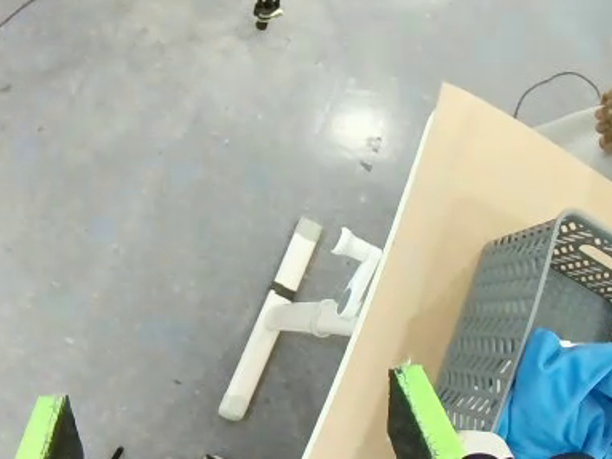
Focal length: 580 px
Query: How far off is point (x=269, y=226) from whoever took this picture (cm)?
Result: 141 cm
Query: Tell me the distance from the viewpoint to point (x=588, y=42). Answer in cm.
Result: 182 cm
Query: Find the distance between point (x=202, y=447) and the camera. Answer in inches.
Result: 51 in
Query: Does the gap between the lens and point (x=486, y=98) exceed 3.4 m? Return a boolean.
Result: false
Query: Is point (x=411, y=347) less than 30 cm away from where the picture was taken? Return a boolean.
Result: false
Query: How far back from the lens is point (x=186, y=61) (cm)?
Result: 142 cm
